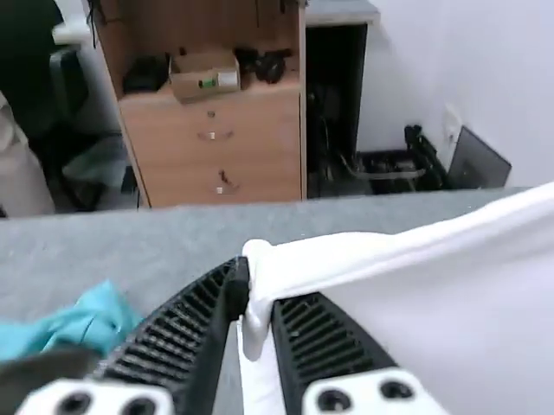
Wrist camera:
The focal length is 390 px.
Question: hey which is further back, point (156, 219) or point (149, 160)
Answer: Point (149, 160)

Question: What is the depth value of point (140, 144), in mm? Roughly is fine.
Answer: Approximately 1044 mm

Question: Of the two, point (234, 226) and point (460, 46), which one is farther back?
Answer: Point (460, 46)

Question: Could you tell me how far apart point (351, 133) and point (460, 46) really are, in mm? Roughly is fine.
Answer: Approximately 435 mm

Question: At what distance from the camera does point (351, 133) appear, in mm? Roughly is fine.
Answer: Approximately 1372 mm

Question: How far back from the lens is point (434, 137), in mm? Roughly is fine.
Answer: Approximately 1234 mm

